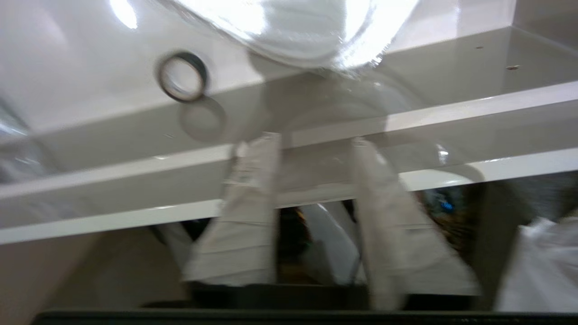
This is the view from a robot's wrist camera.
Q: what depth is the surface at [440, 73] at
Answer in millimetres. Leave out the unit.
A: 244
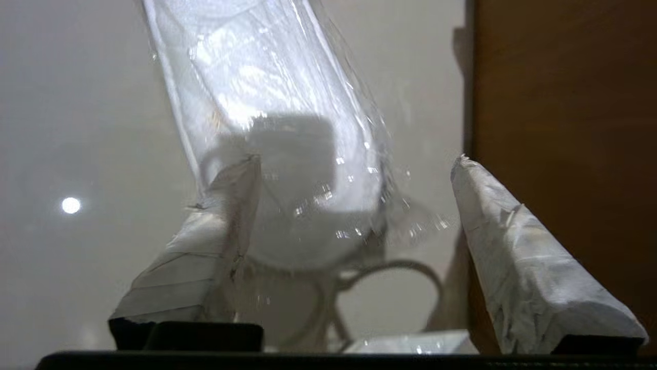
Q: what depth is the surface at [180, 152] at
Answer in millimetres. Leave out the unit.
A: 202
